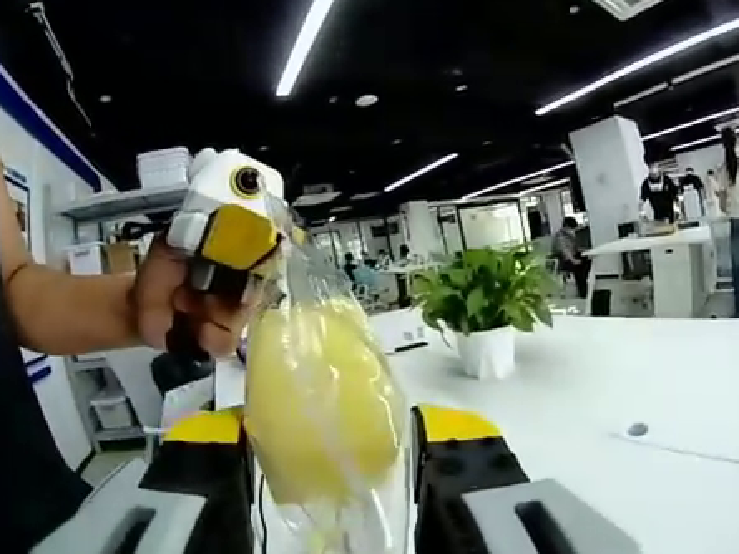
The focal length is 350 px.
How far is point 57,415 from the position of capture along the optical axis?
1429mm

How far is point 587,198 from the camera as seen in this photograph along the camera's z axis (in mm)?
4839

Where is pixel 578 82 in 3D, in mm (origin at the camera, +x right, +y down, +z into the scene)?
(2611, -2267, 3184)

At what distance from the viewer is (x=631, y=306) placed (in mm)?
3207

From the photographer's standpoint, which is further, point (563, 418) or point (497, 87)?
point (497, 87)

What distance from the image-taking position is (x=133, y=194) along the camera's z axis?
1941mm

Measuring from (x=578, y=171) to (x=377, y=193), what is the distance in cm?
356.2

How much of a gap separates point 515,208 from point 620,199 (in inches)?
73.34

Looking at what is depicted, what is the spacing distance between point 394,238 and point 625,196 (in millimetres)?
4023

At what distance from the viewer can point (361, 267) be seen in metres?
6.09

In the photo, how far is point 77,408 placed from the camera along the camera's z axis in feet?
5.62

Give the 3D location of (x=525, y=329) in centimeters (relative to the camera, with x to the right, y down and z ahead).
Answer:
(35.6, 12.1, 73.6)

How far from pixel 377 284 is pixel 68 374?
4.96m

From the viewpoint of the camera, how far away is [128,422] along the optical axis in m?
1.95

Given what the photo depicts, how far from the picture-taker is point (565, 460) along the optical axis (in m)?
0.41

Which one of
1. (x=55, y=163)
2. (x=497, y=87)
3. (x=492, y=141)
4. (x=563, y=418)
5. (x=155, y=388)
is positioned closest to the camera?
(x=563, y=418)

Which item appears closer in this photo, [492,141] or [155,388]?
[155,388]

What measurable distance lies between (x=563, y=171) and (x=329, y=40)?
184.07 inches

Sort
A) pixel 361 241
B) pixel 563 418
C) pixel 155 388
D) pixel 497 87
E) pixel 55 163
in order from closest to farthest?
pixel 563 418 → pixel 155 388 → pixel 55 163 → pixel 497 87 → pixel 361 241

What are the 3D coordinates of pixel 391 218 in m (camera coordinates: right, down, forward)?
(0.388, -1.036, 6.109)

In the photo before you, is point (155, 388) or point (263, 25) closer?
point (155, 388)

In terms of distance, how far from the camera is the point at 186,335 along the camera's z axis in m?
0.23

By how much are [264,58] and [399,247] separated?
4131 mm
